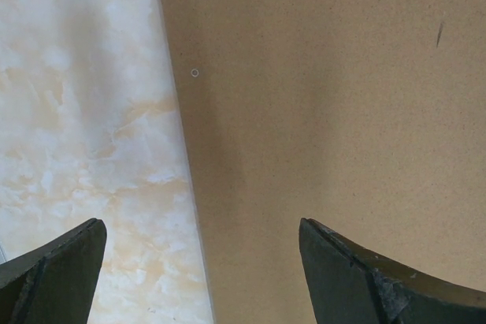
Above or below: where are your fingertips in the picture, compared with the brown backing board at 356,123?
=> In the picture, the fingertips are below the brown backing board at 356,123.
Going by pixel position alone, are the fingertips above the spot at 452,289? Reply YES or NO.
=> YES.
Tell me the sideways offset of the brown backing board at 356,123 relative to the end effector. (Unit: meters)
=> The sideways correction needed to align the end effector with the brown backing board at 356,123 is 0.085 meters to the right.
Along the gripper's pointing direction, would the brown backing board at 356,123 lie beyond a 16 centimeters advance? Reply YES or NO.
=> NO
